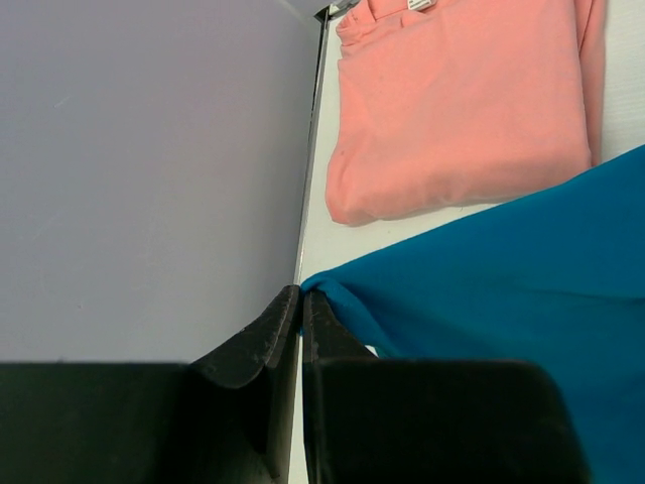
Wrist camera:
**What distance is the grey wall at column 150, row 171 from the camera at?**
It's about 41.3 cm away.

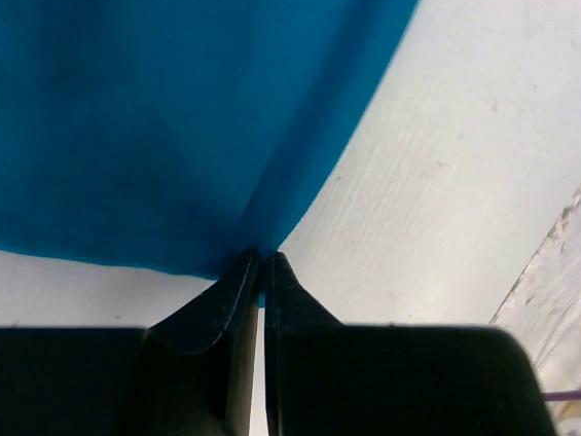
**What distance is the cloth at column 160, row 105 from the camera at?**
It's about 12.3 cm away.

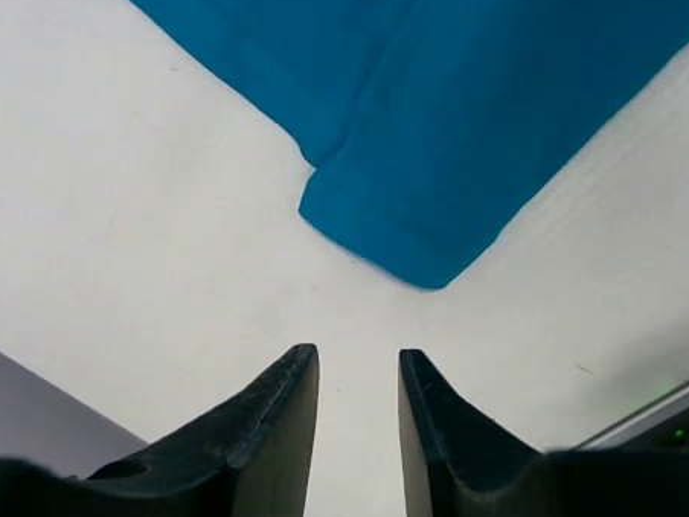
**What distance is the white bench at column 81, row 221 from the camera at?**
It's about 28.3 cm away.

